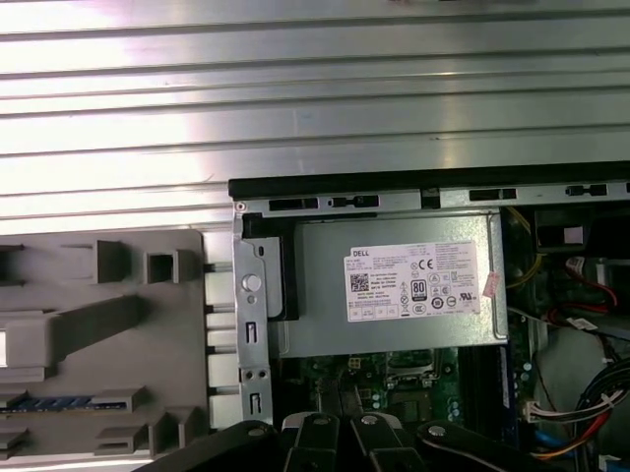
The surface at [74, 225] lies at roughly three hundred eighty millimetres from the camera.
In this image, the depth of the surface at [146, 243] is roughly three hundred seventy-five millimetres.
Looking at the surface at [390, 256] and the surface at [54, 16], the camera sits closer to the surface at [390, 256].
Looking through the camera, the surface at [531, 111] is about three hundred ninety-one millimetres away.
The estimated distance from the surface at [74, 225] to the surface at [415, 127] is three hundred fifty-two millimetres.
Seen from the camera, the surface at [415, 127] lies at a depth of three hundred eighty-nine millimetres.
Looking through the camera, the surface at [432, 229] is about two hundred twenty-five millimetres away.
